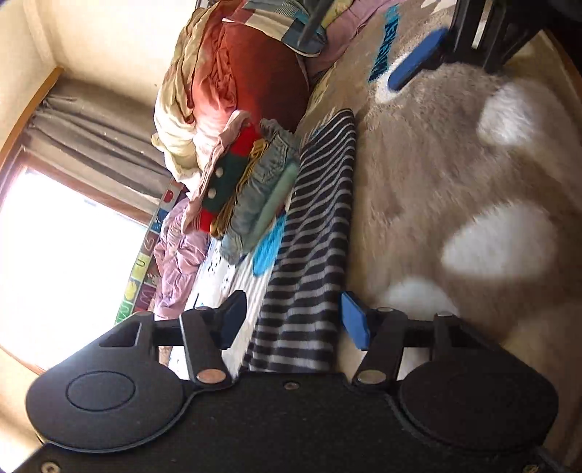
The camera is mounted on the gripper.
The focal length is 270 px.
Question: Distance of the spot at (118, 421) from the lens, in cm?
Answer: Close to 3.8 centimetres.

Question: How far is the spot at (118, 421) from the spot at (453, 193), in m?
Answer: About 0.150 metres.

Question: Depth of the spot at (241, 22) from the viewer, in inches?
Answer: The spot at (241, 22) sits about 18.7 inches away.

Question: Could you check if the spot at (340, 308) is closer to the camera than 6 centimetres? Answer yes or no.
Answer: No

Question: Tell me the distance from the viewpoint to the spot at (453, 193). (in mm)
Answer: 114 millimetres, roughly.

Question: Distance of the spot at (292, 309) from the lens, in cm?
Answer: Roughly 19.2 centimetres from the viewpoint.

